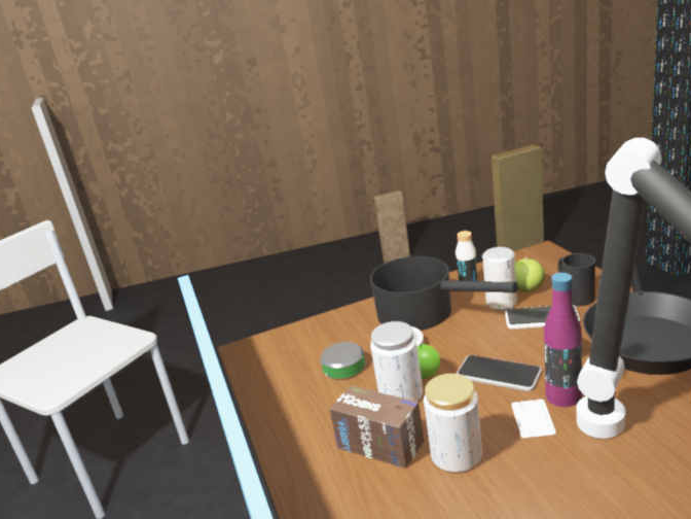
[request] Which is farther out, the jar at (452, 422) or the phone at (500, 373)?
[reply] phone
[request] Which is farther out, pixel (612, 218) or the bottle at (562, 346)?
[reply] bottle at (562, 346)
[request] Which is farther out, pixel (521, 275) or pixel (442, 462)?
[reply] pixel (521, 275)
